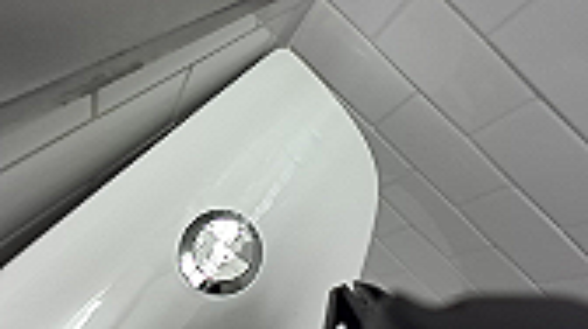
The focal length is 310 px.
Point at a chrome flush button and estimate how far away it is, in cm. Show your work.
Location: (218, 250)
Endpoints: (220, 211), (220, 292)
Size in the image = 292 - 211 = 81 px
Physical size ≈ 5.6 cm
Depth = focal length × physical size / size in the image = 310 × 5.6 / 81 = 21.4 cm
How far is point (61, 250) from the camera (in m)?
0.179
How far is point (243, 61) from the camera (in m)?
0.316
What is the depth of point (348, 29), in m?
0.351
